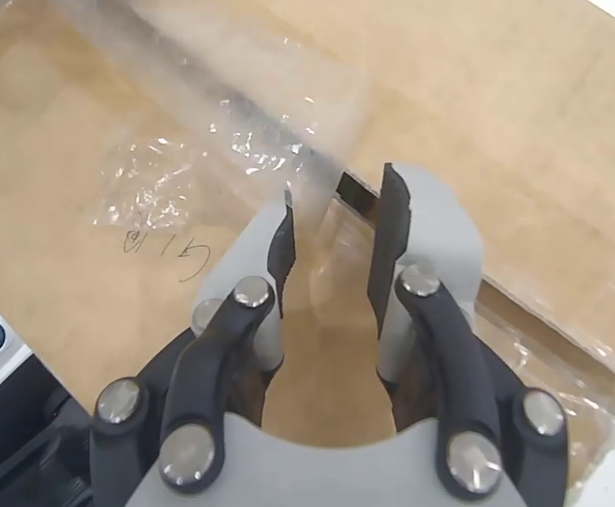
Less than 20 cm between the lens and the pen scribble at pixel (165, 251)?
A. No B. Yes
B.
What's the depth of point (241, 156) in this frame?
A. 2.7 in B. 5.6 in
B.
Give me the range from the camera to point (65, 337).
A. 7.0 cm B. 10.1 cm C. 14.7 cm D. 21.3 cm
C.
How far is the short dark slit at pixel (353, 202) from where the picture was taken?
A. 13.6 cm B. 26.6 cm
A.
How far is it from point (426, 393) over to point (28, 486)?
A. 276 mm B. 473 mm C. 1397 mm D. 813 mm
D.
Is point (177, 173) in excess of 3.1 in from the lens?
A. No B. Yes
B.
